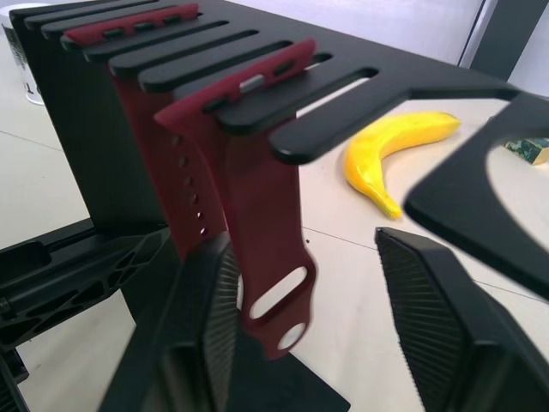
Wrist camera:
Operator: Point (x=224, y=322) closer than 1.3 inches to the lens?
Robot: No
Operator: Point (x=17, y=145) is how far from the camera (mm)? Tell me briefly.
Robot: In this image, the depth of point (x=17, y=145) is roughly 334 millimetres.
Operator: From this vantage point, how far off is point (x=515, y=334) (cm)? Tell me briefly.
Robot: The distance between the lens and point (x=515, y=334) is 5.9 centimetres.
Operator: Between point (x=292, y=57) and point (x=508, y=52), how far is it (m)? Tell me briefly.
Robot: Measured in 3D, the distance from point (x=508, y=52) to point (x=292, y=57) is 0.743 metres.
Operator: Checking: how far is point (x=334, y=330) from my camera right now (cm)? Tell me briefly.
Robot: Seen from the camera, point (x=334, y=330) lies at a depth of 20.9 centimetres.
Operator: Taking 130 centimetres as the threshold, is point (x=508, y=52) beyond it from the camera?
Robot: No
